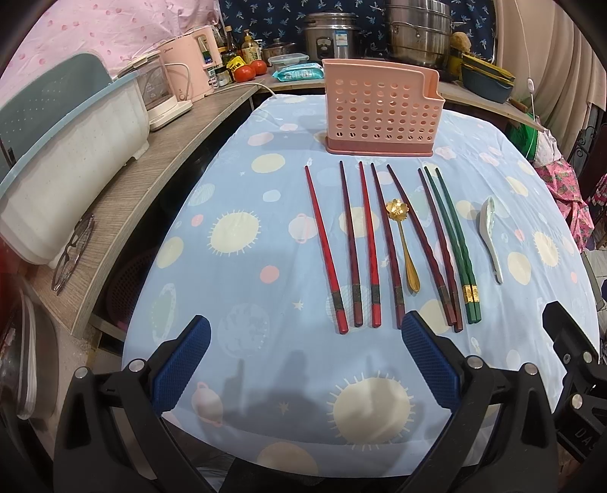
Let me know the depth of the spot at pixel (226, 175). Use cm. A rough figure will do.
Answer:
35 centimetres
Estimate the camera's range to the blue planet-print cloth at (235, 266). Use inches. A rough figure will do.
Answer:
10 inches
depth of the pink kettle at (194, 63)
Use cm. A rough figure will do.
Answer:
49 centimetres
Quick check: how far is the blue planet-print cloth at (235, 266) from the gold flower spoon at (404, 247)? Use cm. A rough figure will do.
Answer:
18 centimetres
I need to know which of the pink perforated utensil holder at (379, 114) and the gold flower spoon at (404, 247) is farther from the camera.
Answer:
The pink perforated utensil holder
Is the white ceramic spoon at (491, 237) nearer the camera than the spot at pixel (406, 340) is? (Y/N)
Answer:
N
